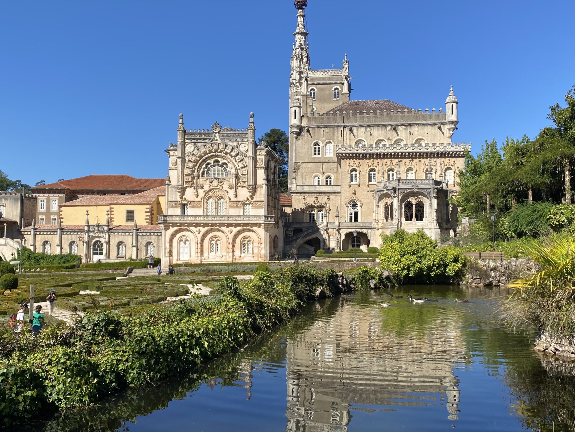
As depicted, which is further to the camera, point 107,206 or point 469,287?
point 107,206

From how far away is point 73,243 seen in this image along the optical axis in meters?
53.4

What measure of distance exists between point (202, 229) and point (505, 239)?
26.9 metres

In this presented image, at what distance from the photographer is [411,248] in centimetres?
3669

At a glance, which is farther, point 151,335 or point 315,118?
point 315,118

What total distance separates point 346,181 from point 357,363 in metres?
45.8

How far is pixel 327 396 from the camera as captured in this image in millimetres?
12789

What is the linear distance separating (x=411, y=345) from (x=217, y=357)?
6766 millimetres

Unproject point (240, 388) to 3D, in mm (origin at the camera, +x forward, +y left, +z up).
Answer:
(13583, 1252, -4572)

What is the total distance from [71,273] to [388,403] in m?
34.6

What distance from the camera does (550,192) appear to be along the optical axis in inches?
1658

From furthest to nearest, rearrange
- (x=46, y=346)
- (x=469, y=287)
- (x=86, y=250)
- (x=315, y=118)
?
(x=315, y=118) → (x=86, y=250) → (x=469, y=287) → (x=46, y=346)

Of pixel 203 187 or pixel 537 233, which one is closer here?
pixel 537 233

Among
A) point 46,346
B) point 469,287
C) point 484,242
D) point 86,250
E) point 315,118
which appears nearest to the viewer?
point 46,346

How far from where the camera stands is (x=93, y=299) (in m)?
24.5

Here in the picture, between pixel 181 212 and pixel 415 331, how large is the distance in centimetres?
3439

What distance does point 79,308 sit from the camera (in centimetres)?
2214

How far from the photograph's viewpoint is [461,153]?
5866 cm

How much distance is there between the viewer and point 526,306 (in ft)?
51.3

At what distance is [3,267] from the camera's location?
3506 centimetres

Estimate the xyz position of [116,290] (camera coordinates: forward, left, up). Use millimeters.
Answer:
(28914, 9694, -4210)

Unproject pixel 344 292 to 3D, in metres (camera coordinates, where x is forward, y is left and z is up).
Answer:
(33.93, -3.74, -5.02)

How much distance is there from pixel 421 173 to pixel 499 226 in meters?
17.8
